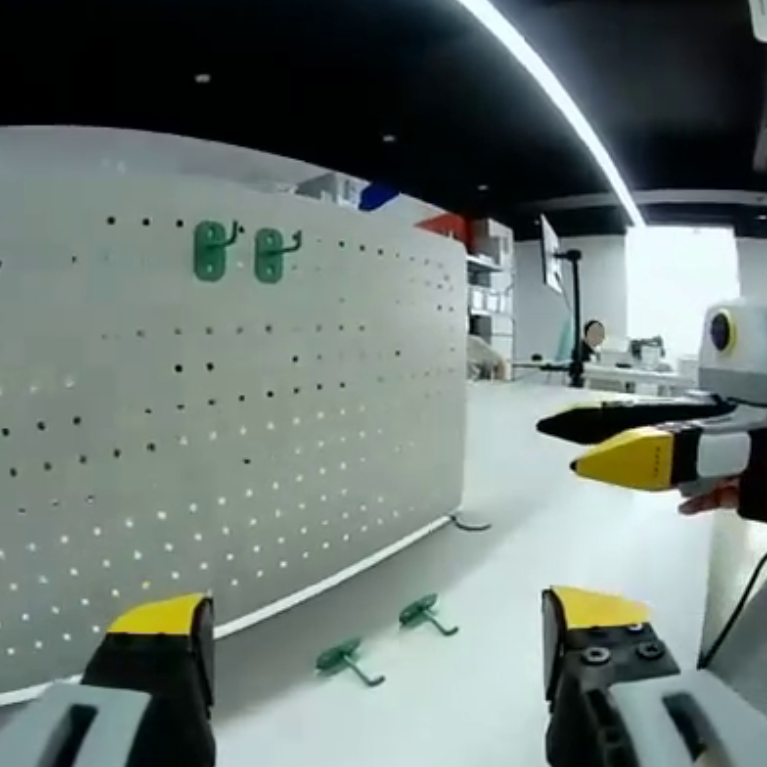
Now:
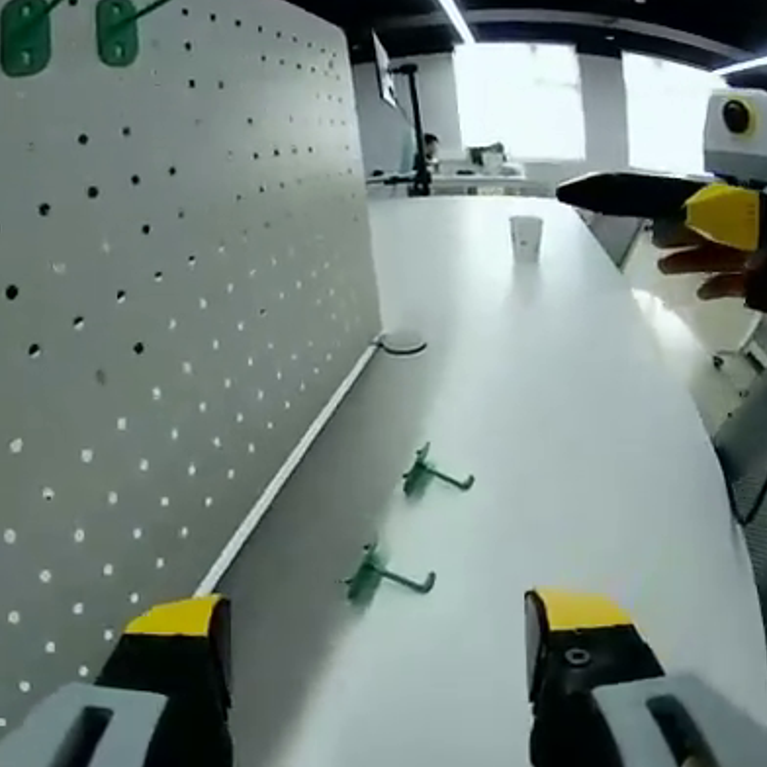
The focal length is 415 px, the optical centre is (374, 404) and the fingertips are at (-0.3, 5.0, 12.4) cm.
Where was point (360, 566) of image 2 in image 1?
[338, 652]
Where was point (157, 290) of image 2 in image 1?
[268, 432]
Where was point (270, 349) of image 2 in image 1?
[343, 494]
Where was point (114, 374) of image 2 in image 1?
[222, 471]
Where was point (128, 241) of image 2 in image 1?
[257, 398]
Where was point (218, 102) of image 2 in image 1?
[339, 312]
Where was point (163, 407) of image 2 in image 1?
[250, 503]
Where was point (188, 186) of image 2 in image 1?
[307, 371]
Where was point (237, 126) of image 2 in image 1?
[353, 331]
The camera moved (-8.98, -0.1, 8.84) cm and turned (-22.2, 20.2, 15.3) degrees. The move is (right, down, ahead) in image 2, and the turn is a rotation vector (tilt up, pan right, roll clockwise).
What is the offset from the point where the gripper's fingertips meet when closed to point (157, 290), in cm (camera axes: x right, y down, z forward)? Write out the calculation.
Same point in image 1: (268, 432)
Lens distortion: too large to triangulate
Depth: about 17.8 cm
Right of the camera: about -10.6 cm
Down from the camera: about -5.6 cm
From the fingertips = (right, down, depth) - fingertips = (-10.6, -5.6, 17.8) - (-0.3, 5.0, 12.4) = (-10.3, -10.6, 5.4) cm
Is that point where the fingertips would close? no
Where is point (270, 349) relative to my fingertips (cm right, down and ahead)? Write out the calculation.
Same point in image 1: (343, 494)
Lens distortion: small
With the camera's turn undone = (343, 494) rotated by (22.2, -20.2, -15.3) degrees = (192, 359)
Shift in x = 192 - 270 = -78 px
Pixels from centre = 192 - 374 = -182 px
Depth = (focal length * move right - pixels from centre * move ahead) / shift = (415 * (-8.98) - (-182) * 8.84) / (-78) = (-3726.7 - (-1608.88)) / (-78) = -2117.82 / (-78) = 27.2 cm
Right of the camera: about -7.0 cm
Down from the camera: about -3.7 cm
From the fingertips = (right, down, depth) - fingertips = (-7.0, -3.7, 27.2) - (-0.3, 5.0, 12.4) = (-6.7, -8.7, 14.8) cm
Is that point where the fingertips would close? no
